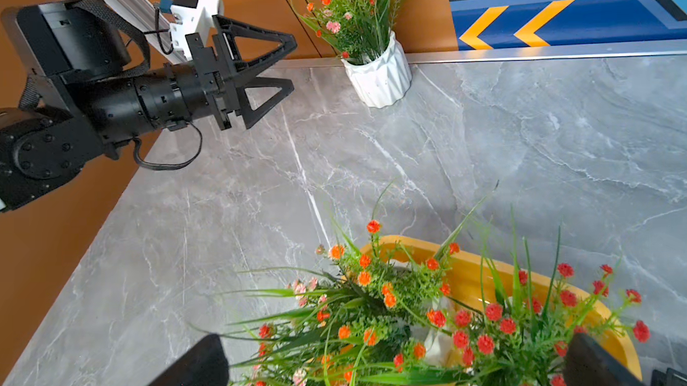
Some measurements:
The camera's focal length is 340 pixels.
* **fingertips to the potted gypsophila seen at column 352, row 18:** 15.5 in.
